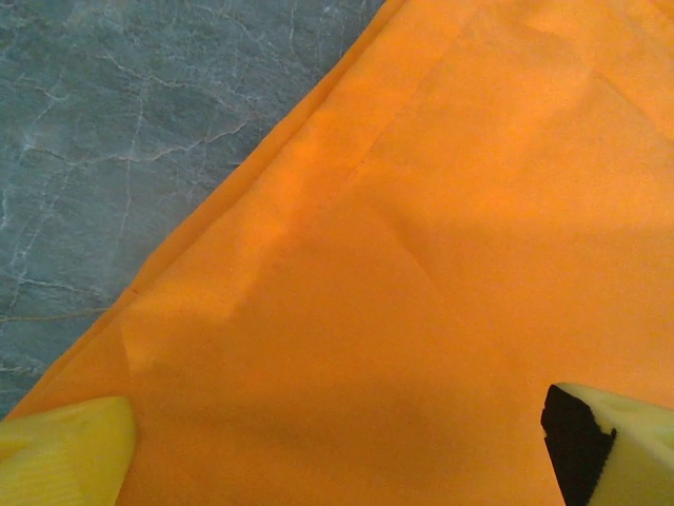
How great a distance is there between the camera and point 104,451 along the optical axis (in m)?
0.084

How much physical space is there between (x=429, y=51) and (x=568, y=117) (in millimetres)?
58

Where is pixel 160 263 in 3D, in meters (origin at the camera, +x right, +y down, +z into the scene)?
(-0.047, 0.002, 0.114)

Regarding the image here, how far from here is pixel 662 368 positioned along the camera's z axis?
150mm

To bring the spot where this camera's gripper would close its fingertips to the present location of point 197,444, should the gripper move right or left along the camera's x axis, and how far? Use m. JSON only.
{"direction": "left", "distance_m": 0.035}

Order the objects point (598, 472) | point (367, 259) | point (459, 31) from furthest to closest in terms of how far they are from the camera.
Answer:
1. point (459, 31)
2. point (367, 259)
3. point (598, 472)

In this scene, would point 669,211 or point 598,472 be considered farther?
point 669,211

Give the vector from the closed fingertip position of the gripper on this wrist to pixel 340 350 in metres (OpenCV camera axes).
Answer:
(0.001, -0.008, 0.023)

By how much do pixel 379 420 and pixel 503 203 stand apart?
3.20 inches

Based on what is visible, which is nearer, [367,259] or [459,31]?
[367,259]

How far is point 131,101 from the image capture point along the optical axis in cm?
12.0

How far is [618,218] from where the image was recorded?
15.3 cm

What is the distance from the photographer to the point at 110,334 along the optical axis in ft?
0.334

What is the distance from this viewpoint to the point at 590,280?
14.6 centimetres

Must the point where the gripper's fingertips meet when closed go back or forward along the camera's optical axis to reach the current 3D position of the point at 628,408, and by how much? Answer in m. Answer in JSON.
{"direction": "back", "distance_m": 0.017}

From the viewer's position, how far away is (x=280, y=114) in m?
0.134

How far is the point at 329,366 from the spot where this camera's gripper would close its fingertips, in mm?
22

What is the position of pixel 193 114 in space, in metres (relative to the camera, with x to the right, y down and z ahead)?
(-0.042, -0.042, 0.125)

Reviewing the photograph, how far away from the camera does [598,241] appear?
0.489 feet

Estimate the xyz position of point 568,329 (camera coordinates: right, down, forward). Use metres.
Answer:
(0.081, 0.026, 0.141)

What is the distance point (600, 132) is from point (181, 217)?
155 millimetres

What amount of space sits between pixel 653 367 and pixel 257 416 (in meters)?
0.143

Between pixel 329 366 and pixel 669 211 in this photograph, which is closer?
pixel 329 366

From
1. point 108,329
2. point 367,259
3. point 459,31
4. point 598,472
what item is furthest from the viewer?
point 459,31

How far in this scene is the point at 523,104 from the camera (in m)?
0.148

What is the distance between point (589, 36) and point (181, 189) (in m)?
0.168

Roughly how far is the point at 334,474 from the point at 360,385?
2.5 centimetres
